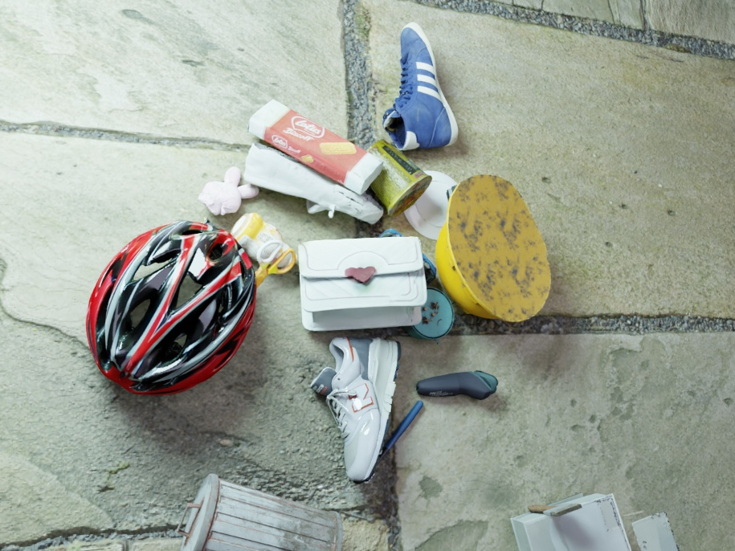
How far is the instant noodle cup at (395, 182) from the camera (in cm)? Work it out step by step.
Edges: (367, 150), (421, 195)
Actual span across the view ≈ 12.2 cm
Span in pixels = √((421 − 367)² + (195 − 150)²) = 70 px
Focal length ≈ 740 px
Depth = focal length × actual span ÷ span in pixels = 740 × 12.2 ÷ 70 = 129.0 cm
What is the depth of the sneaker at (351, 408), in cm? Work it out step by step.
Edges: (379, 338), (354, 482)
Actual span across the view ≈ 22.9 cm
Span in pixels = √((379 − 354)² + (482 − 338)²) = 146 px
Depth = focal length × actual span ÷ span in pixels = 740 × 22.9 ÷ 146 = 116.1 cm
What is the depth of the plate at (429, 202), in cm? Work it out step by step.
Edges: (444, 173), (417, 231)
Actual span across the view ≈ 11.7 cm
Span in pixels = √((444 − 417)² + (231 − 173)²) = 64 px
Depth = focal length × actual span ÷ span in pixels = 740 × 11.7 ÷ 64 = 135.3 cm
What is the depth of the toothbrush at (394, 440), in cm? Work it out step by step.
Edges: (422, 400), (363, 482)
Actual span across the view ≈ 16.3 cm
Span in pixels = √((422 − 363)² + (482 − 400)²) = 101 px
Depth = focal length × actual span ÷ span in pixels = 740 × 16.3 ÷ 101 = 119.4 cm
